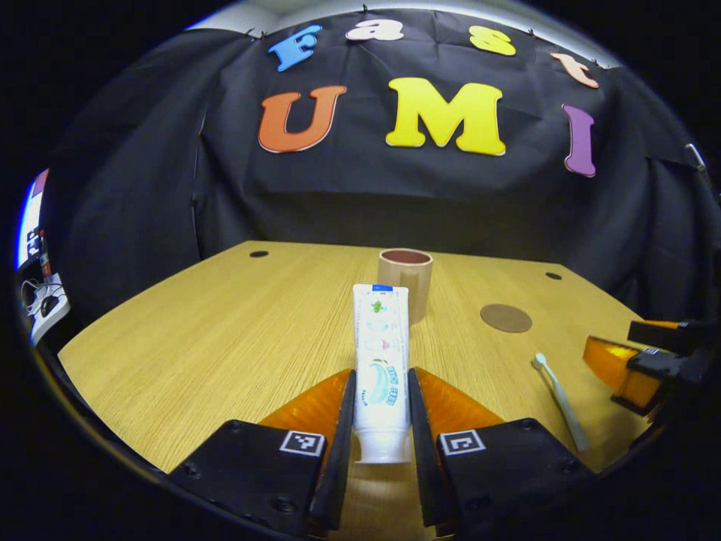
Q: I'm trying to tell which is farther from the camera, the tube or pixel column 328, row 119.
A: pixel column 328, row 119
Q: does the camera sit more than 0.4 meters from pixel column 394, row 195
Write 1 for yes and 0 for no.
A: 1
